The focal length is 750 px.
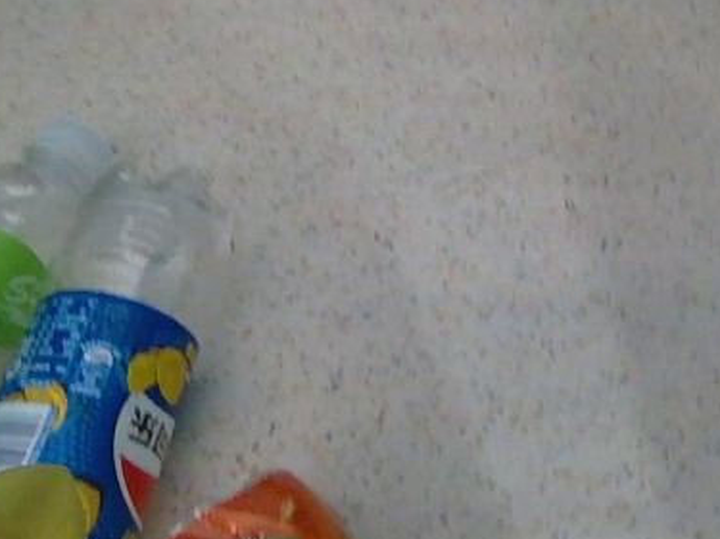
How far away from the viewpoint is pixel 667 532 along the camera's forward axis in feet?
0.824

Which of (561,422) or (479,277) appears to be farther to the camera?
(479,277)

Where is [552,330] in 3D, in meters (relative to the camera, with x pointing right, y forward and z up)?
(0.078, 0.299, -0.025)

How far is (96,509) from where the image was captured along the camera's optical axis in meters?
0.230

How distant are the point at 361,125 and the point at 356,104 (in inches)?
0.60

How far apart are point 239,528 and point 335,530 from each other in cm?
2.8

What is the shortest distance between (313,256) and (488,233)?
0.077 metres

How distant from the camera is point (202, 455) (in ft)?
0.939

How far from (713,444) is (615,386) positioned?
0.131 ft

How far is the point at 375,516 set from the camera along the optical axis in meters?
0.267

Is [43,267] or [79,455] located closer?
[79,455]

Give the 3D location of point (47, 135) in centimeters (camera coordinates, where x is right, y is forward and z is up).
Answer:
(-13.1, 32.8, 5.7)

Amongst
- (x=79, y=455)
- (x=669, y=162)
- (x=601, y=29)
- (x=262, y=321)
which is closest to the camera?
(x=79, y=455)

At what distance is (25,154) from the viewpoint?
0.322m

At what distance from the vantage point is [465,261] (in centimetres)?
32.2

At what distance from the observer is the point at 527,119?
366 mm

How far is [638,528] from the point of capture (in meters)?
0.253

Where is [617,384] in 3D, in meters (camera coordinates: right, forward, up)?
(0.099, 0.283, -0.044)

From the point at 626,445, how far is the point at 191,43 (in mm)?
310

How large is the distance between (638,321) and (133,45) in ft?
1.014

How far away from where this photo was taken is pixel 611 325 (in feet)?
0.975

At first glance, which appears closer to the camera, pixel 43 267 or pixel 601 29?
pixel 43 267

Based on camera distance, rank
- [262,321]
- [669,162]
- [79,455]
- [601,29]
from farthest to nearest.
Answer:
[601,29] > [669,162] > [262,321] > [79,455]
